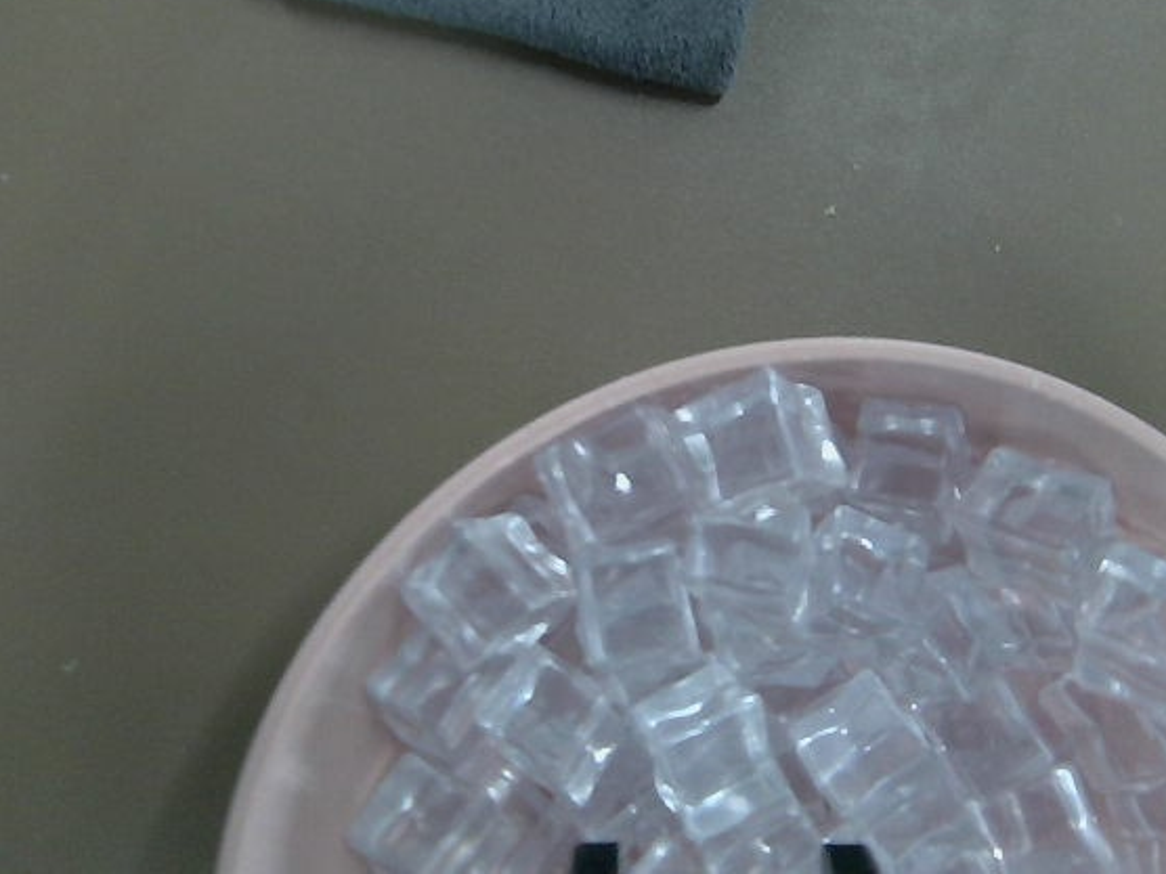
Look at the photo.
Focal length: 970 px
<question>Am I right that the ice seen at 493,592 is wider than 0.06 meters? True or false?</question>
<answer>false</answer>
